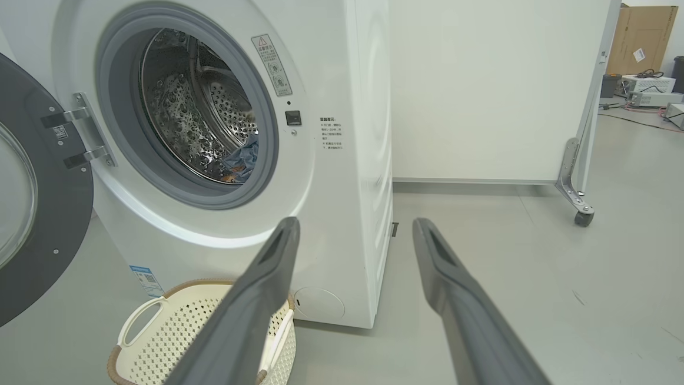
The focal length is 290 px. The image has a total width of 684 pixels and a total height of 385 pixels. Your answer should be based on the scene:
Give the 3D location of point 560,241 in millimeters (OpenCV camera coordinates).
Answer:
(624, 141, 808)

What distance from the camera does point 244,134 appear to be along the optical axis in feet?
2.725

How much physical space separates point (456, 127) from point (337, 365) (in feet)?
2.522

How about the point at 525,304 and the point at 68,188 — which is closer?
the point at 68,188

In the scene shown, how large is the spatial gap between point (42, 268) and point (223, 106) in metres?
0.525

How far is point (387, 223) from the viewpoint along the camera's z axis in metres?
0.792

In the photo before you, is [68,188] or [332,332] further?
[332,332]

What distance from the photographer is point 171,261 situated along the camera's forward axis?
2.011 ft

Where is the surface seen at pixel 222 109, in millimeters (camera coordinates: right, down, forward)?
(-330, -229, 801)

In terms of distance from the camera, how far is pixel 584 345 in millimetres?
540

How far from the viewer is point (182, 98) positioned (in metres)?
0.733

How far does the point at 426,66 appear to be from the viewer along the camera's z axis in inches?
33.95

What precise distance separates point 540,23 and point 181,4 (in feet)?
2.843

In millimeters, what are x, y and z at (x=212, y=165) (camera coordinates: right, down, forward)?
(-339, -71, 760)

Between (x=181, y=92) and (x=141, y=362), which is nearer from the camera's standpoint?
(x=141, y=362)

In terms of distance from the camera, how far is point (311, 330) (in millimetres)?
638

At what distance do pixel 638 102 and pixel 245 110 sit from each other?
2.650 m

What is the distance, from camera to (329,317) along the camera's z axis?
59.5cm

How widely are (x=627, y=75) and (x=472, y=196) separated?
2.282 metres

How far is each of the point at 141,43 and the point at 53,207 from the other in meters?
0.297

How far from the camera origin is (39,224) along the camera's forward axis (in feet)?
1.409
